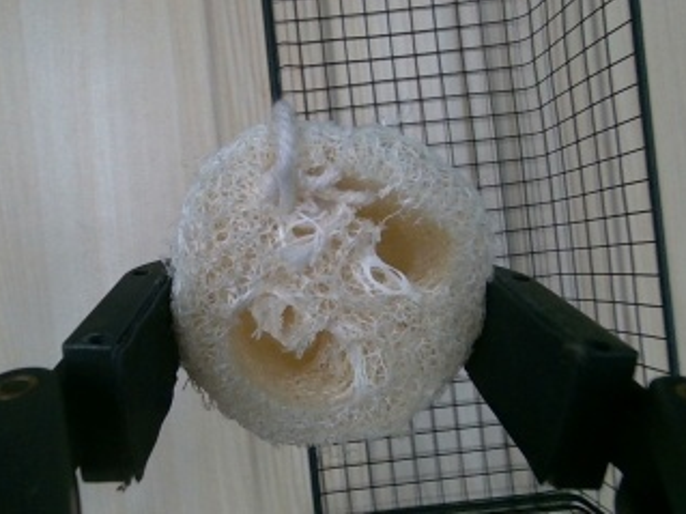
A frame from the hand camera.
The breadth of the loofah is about 58mm.
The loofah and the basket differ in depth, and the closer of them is the loofah.
